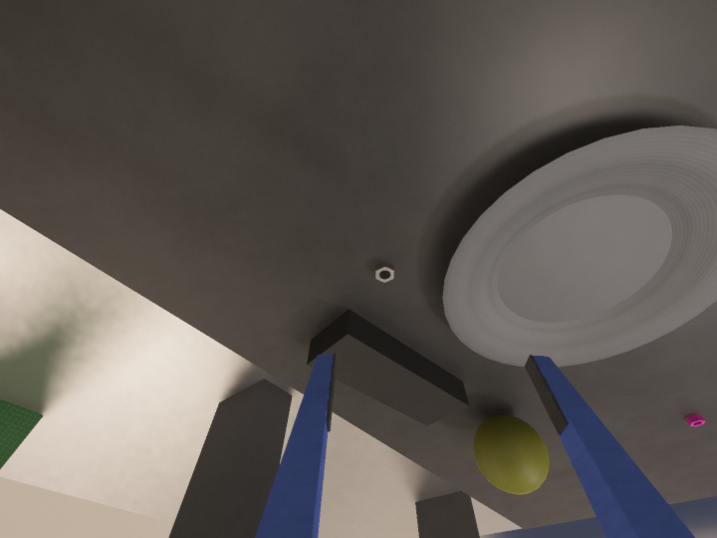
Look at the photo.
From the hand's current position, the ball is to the right.
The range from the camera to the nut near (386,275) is 23.4 cm.
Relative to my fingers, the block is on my left.
